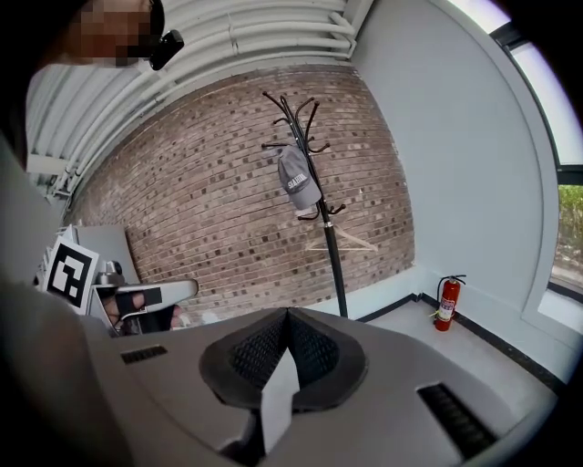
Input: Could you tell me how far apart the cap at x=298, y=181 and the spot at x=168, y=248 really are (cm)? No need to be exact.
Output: It's about 118 cm.
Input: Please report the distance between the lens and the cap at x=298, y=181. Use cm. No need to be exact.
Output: Approximately 53 cm.
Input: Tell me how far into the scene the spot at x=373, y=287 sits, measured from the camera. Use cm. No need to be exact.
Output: The camera is 108 cm from the spot at x=373, y=287.
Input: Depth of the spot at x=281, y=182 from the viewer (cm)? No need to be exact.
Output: 58 cm or so.
